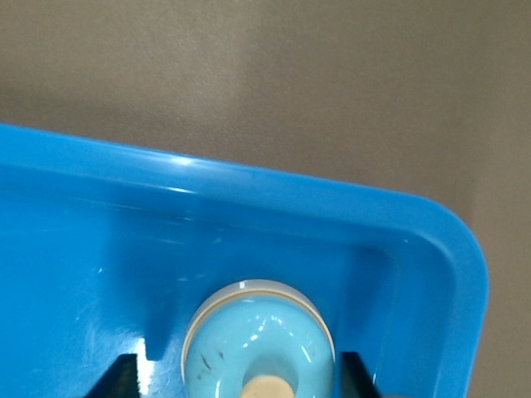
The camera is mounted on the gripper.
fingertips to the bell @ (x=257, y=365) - 0.034 m
